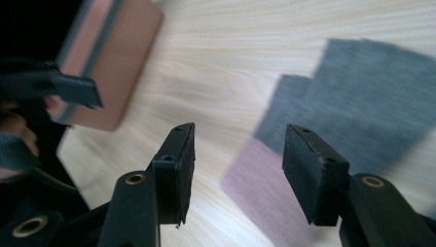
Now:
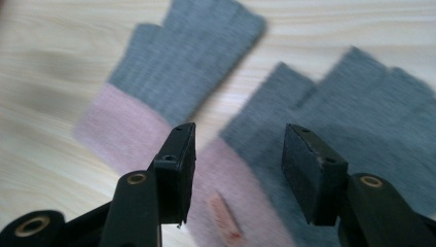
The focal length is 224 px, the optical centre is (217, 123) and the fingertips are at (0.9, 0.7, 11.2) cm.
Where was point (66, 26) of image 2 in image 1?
[204, 70]
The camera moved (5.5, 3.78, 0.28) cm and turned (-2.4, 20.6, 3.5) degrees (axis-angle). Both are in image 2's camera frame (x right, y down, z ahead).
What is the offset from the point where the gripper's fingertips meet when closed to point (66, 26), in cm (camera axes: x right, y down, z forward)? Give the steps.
Match in image 1: (204, 70)
Lens distortion: small
With the camera's turn undone = (204, 70) rotated by (2.4, -20.6, -3.5) degrees = (113, 58)
Parallax in x = 113 − 66 = 47 px
Pixels from centre = 113 − 217 = -104 px
Depth = (focal length × move right − pixels from centre × move ahead) ÷ parallax = (224 × 5.5 − (-104) × 0.28) ÷ 47 = (1232 − (-29.12)) ÷ 47 = 1261.12 ÷ 47 = 26.8 cm
Right of the camera ≈ -18.3 cm
Down from the camera ≈ -11.7 cm
Offset = (right, down, depth) − fingertips = (-18.3, -11.7, 26.8) − (0.9, 0.7, 11.2) = (-19.2, -12.4, 15.6) cm
Between the fingers? no
